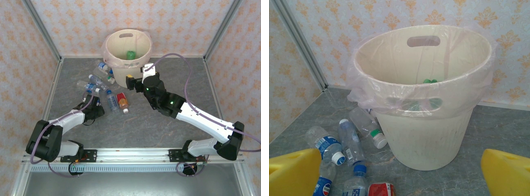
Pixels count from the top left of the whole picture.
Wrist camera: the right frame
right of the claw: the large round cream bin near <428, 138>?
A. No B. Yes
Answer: B. Yes
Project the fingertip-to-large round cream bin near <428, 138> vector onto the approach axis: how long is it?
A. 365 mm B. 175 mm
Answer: B. 175 mm
